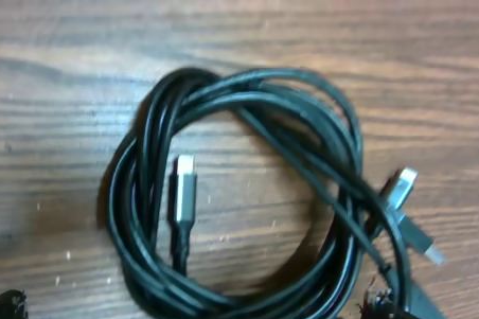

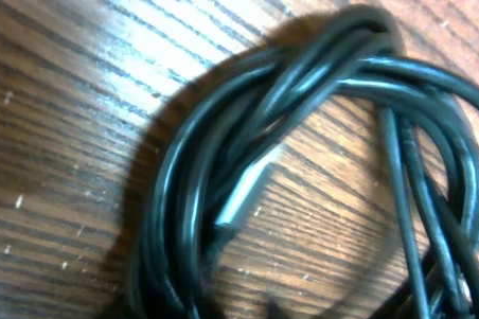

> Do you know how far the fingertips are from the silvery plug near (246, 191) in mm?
36 mm
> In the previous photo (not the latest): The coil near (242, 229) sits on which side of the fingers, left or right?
right
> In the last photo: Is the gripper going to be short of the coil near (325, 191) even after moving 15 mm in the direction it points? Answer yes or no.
yes
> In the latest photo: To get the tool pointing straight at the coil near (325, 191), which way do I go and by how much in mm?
right 43 mm, up 22 mm
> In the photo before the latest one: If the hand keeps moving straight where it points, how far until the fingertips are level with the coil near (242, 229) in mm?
68 mm
